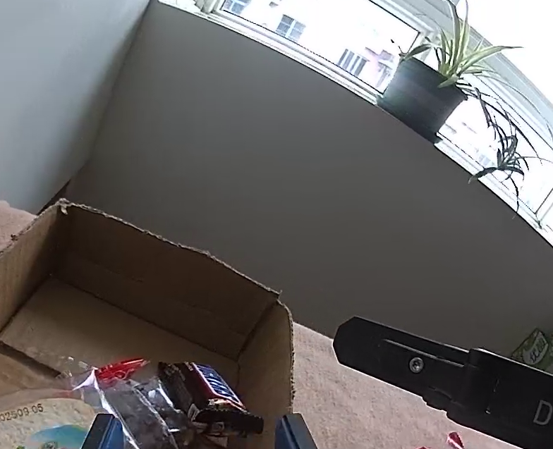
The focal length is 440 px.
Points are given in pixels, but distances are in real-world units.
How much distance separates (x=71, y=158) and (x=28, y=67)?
0.308m

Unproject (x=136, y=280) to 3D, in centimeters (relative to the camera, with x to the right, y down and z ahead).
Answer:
(-9.5, 3.7, 28.2)

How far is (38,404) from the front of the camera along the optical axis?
0.153 meters

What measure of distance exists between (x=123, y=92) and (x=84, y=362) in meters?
0.583

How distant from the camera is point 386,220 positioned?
83.6 cm

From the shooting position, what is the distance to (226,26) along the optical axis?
667mm

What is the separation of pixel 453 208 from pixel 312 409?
64.7 cm

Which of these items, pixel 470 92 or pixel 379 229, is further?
pixel 379 229

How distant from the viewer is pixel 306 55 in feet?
4.630

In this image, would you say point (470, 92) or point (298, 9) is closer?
point (470, 92)

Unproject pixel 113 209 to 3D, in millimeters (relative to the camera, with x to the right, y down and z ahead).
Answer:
(-306, -35, 787)

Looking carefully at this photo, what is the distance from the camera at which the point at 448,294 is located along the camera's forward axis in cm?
92.2

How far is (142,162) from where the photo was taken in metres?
0.755

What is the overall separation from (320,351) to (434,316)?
2.194 feet

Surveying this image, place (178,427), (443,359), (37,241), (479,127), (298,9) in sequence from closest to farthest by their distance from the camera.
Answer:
(443,359)
(178,427)
(37,241)
(298,9)
(479,127)

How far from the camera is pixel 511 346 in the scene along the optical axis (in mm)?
1008

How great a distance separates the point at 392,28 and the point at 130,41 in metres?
1.087

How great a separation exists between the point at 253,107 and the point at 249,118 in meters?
0.020

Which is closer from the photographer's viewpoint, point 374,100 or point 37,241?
point 37,241

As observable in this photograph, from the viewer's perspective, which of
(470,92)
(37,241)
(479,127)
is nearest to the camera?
(37,241)

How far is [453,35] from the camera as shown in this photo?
28.22 inches

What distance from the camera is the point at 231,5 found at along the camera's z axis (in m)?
1.357

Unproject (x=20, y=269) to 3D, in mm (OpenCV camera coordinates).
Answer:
(-147, 22, 219)
